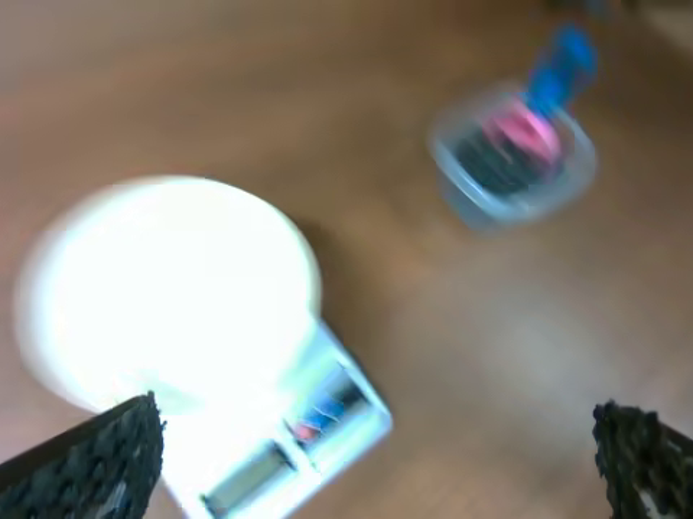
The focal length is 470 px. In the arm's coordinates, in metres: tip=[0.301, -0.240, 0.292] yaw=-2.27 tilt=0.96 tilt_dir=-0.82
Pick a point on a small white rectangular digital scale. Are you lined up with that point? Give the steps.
Small white rectangular digital scale: at (250, 462)
Where the gripper would land if it went straight down: (321, 489)
Gap right in the image ≈ -0.054 m
Gap up in the image ≈ 0.016 m
Image right, in the arm's axes = (cos(yaw), sin(yaw)) = (cos(-2.27), sin(-2.27)) = (-0.644, -0.765)
Image up, in the arm's axes = (-sin(yaw), cos(yaw)) = (0.765, -0.644)
Move = gap right * image right + gap up * image up = -0.054 * (-0.644, -0.765) + 0.016 * (0.765, -0.644) = (0.047, 0.031) m
Goal = tip + move = (0.301, -0.240) + (0.047, 0.031) = (0.348, -0.209) m
Distance to move = sqrt(0.047^2 + 0.031^2) = 0.056 m
Lined up (within 0.02 m)? 0.056 >= 0.02, so no
